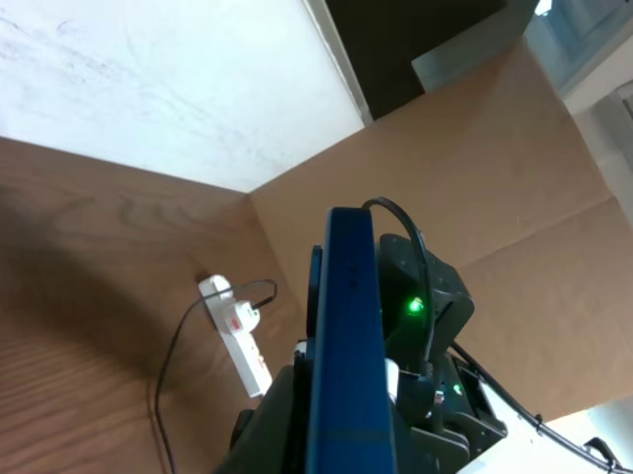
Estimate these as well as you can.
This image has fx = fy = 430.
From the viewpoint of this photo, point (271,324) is 907 mm away.
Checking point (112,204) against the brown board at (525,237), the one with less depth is point (112,204).
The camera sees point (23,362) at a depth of 380 mm.
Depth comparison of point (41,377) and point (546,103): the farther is point (546,103).
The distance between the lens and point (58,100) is 461 mm.
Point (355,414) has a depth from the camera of 66 mm.
